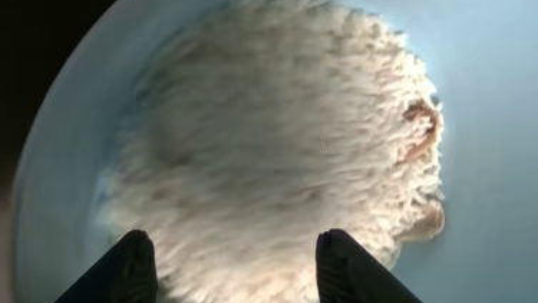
### In this picture, the rice is left of the gripper or right? Tell me briefly.
Right!

### In this picture, the light blue bowl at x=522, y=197 is left of the gripper or right? Tell me briefly.
Right!

### Give the along-axis distance from the fingertip plane to the light blue bowl. Roughly is fine. Tell me briefly.
The light blue bowl: 3 centimeters.

### Would a 8 centimeters advance of the TCP along its approach vector fall short of the rice? Return a boolean.
false

